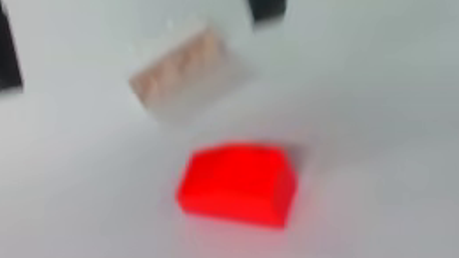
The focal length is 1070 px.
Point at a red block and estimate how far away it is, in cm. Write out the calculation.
Position in the image: (237, 182)
Edges: (186, 173), (294, 190)
Apparent size = √((294 - 186)² + (190 - 173)²) = 109 px
True size ≈ 3.1 cm
Depth = focal length × true size / apparent size = 1070 × 3.1 / 109 = 30.4 cm
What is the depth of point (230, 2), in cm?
36.1
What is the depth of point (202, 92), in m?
0.34
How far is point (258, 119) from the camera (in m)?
0.33
